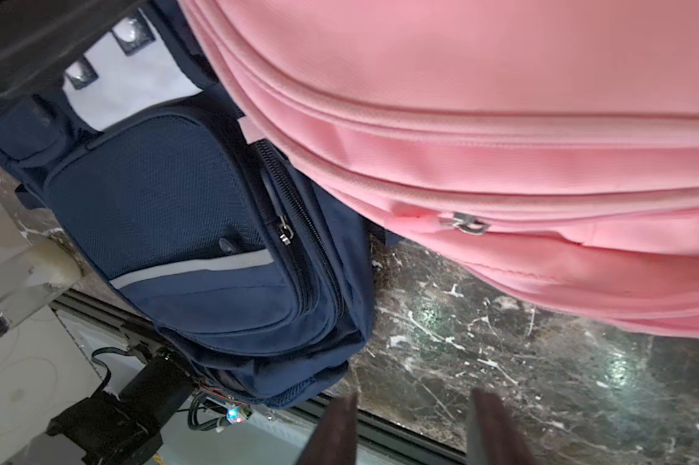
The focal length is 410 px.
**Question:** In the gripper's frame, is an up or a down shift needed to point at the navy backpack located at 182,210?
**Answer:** down

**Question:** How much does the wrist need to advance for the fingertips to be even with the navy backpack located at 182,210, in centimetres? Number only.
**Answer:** 18.1

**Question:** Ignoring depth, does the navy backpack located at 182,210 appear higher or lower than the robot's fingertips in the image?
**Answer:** higher

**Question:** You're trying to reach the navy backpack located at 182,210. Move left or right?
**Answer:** left

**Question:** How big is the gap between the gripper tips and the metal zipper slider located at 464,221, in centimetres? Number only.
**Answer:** 6.6

